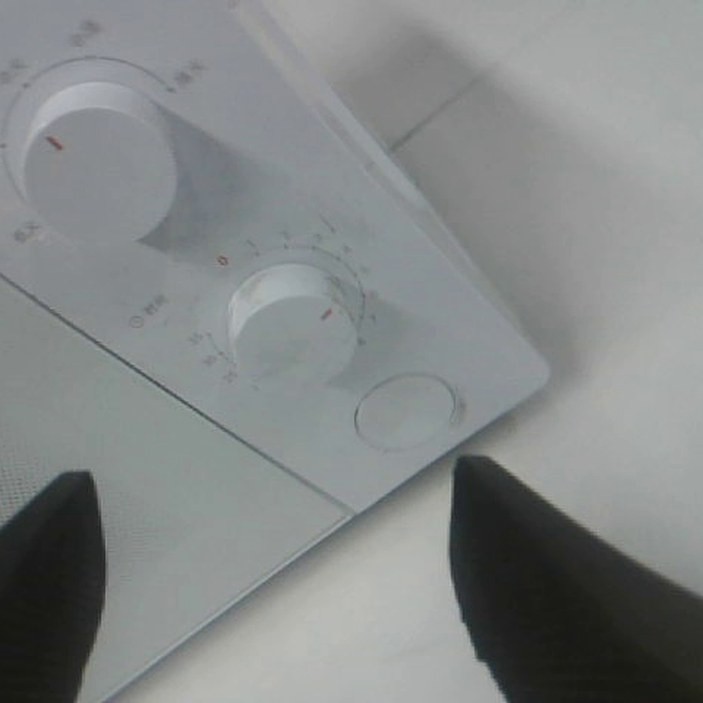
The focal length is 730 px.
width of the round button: 35 mm
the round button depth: 250 mm
